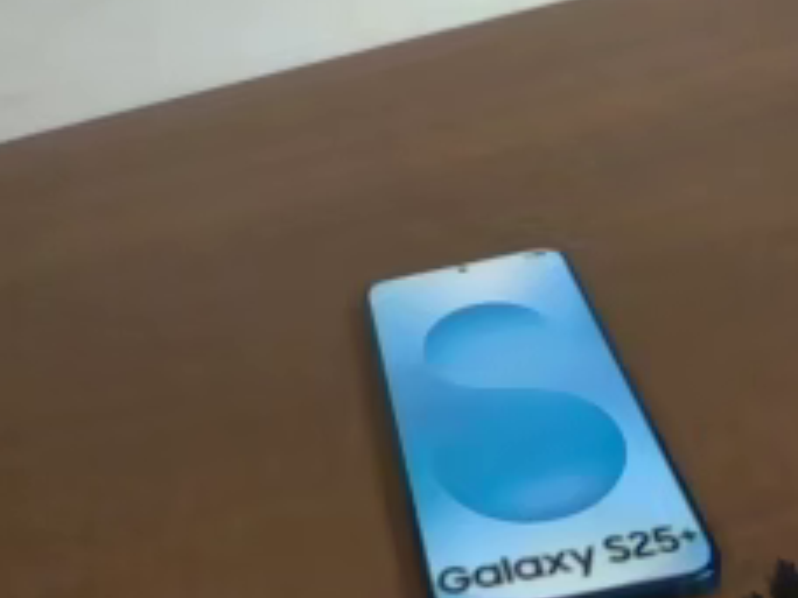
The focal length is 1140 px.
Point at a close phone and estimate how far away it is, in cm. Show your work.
Position in the image: (558, 522)
Edges: (404, 464), (644, 416)
Size in pixels = √((644 − 404)² + (464 − 416)²) = 245 px
Real size ≈ 7.3 cm
Depth = focal length × real size / size in pixels = 1140 × 7.3 / 245 = 34.0 cm
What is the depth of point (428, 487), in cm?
33.6
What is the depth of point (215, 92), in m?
0.63
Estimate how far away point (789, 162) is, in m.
0.46
